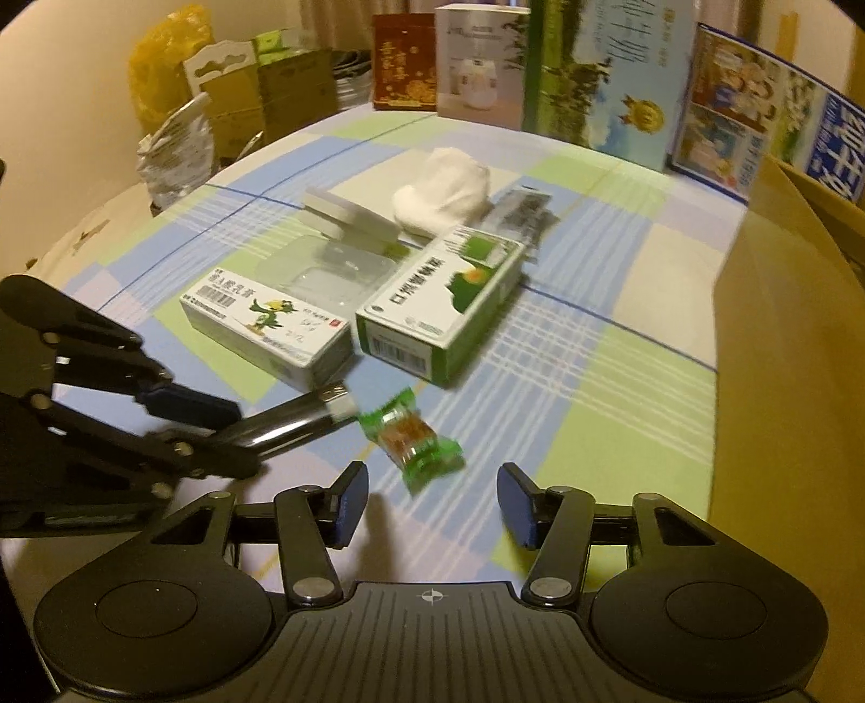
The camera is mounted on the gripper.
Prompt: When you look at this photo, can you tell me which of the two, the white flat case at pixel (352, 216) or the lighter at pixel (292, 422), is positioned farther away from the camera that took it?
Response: the white flat case

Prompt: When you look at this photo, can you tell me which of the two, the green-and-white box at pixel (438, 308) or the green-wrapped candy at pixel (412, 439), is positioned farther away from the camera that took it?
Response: the green-and-white box

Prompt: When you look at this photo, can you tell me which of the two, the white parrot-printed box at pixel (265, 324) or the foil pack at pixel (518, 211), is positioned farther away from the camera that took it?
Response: the foil pack

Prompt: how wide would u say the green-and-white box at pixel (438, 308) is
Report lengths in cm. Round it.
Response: about 7 cm

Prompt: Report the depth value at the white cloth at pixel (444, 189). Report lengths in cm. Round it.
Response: about 29 cm

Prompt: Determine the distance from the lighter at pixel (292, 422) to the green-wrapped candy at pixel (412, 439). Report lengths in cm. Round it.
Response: about 6 cm

